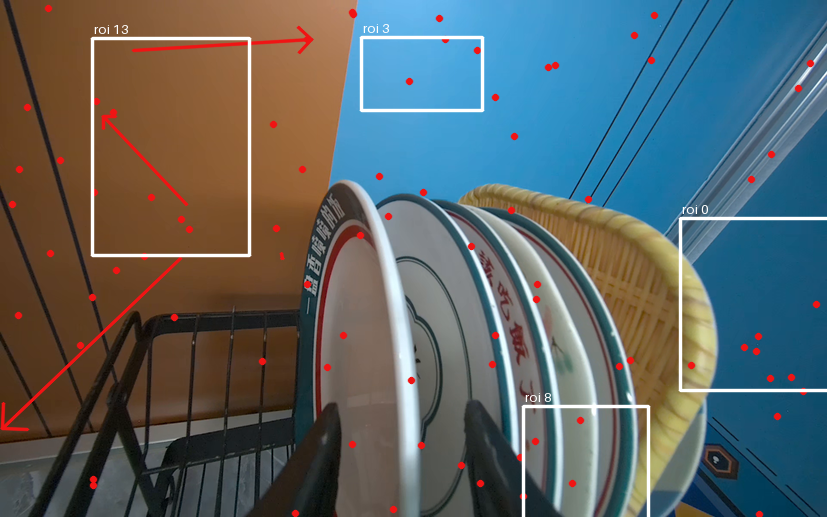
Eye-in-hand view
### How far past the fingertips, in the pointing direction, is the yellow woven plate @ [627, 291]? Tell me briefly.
Still 6.1 cm.

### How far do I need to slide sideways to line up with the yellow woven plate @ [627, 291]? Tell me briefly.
Probably 11.1 cm right.

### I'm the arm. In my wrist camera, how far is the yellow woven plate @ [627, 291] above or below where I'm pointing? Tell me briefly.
Estimate: 0.6 cm up.

